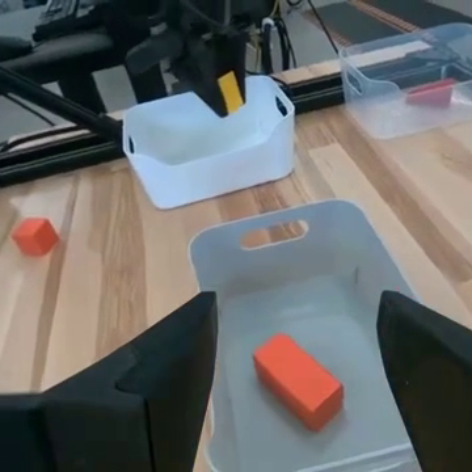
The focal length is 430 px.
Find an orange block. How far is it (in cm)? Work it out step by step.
Position in the image: (298, 379)
Opposite edges: (262, 345), (334, 415)
Span in the image = √((334 - 262)² + (415 - 345)²) = 100 px
Physical span ≈ 6.6 cm
Depth = focal length × physical span / span in the image = 430 × 6.6 / 100 = 28.4 cm
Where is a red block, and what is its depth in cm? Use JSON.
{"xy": [432, 93], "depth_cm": 51.8}
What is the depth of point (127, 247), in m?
0.462
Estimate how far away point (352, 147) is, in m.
0.545
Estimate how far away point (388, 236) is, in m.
0.414
